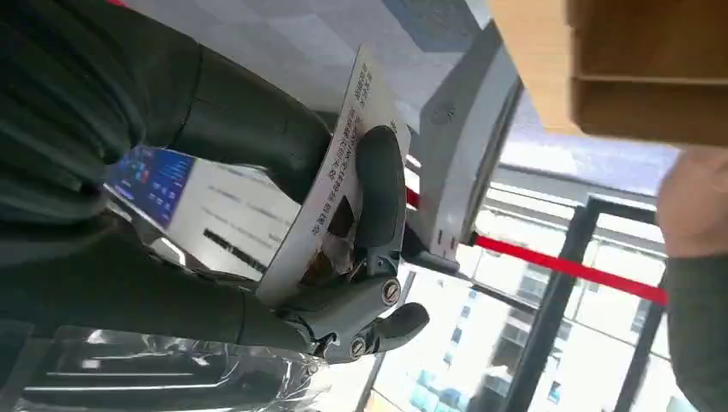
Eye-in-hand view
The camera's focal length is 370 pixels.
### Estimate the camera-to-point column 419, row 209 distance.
Looks like 1.237 metres.

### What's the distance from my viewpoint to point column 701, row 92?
Close to 0.176 metres.

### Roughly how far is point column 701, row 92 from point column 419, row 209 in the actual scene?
It's about 1.063 metres.

